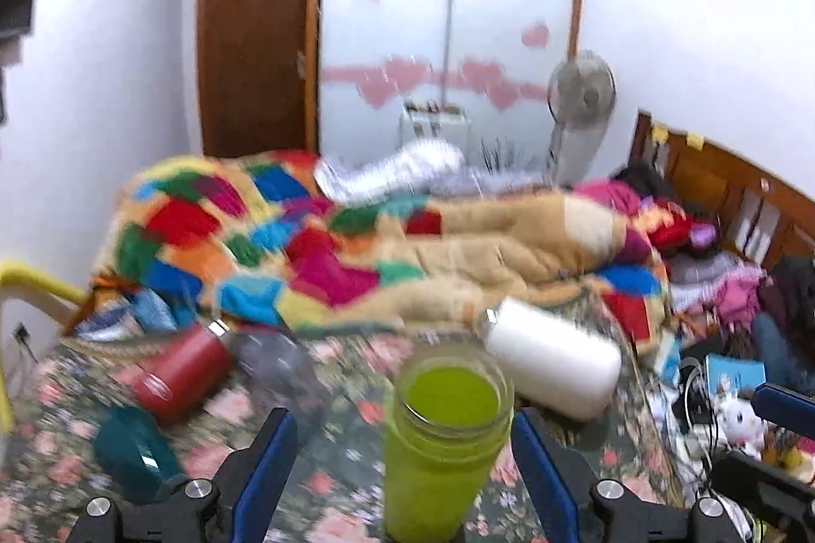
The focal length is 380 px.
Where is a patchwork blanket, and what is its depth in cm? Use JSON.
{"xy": [344, 249], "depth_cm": 73.2}
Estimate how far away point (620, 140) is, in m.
1.49
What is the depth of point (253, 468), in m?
0.08
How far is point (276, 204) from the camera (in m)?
0.90
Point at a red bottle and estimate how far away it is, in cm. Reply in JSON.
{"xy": [186, 374], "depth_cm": 31.2}
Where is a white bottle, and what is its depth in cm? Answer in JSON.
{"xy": [551, 365], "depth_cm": 31.3}
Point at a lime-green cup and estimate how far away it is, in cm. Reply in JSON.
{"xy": [443, 450], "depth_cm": 14.8}
